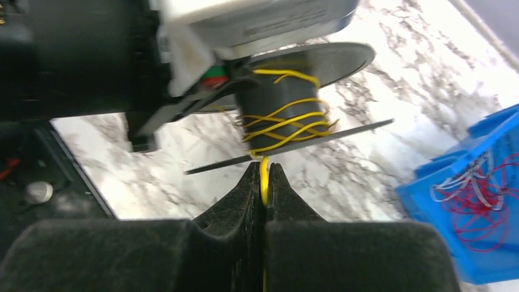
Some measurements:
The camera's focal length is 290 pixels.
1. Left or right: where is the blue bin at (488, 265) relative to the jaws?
right
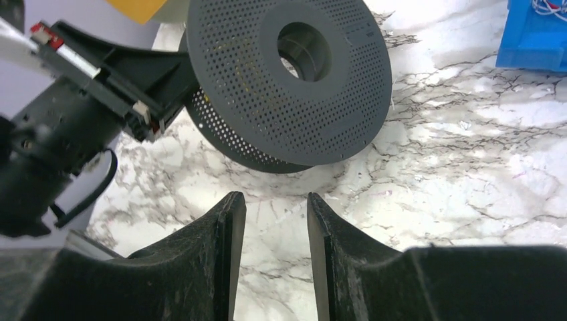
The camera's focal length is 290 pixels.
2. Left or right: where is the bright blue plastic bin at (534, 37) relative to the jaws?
right
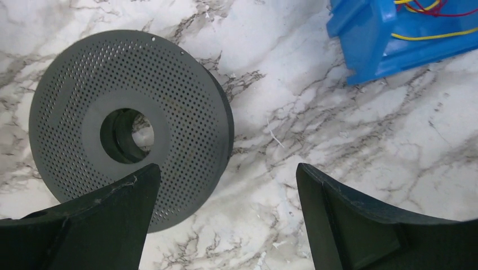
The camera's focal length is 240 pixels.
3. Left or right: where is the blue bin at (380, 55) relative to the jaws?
right
